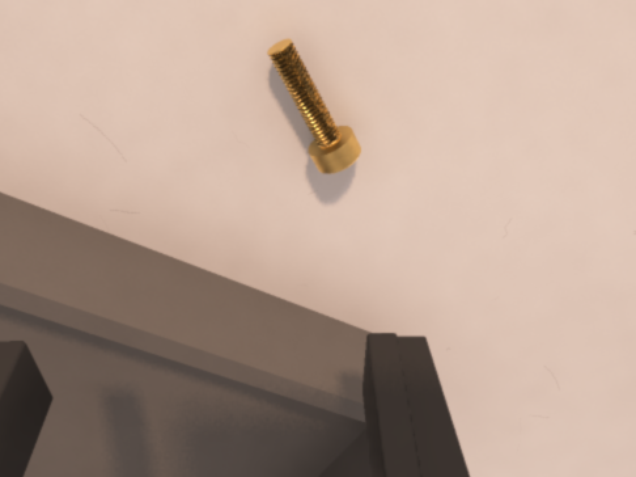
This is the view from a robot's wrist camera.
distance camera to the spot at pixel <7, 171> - 14 centimeters.
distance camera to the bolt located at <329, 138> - 13 centimeters.
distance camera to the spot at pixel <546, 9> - 12 centimeters.
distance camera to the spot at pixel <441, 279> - 17 centimeters.
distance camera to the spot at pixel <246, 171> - 14 centimeters.
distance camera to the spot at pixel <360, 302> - 17 centimeters.
